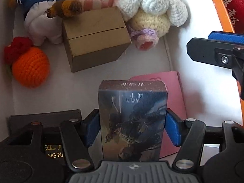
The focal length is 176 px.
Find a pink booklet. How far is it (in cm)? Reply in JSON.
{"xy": [172, 83], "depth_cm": 21.5}
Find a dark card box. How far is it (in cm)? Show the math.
Pixel: (132, 118)
Edge pixels: (99, 120), (164, 121)
Apparent size = sqrt((164 - 99)**2 + (121 - 120)**2) = 65 px
Real size ~ 4.7 cm
Distance = focal length * real size / apparent size = 176 * 4.7 / 65 = 12.7 cm
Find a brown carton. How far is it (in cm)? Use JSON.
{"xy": [95, 38], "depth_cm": 15.4}
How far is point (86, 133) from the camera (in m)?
0.10
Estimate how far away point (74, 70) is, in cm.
18.8
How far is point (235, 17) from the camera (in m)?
0.25
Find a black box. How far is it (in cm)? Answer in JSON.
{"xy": [48, 120], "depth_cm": 14.3}
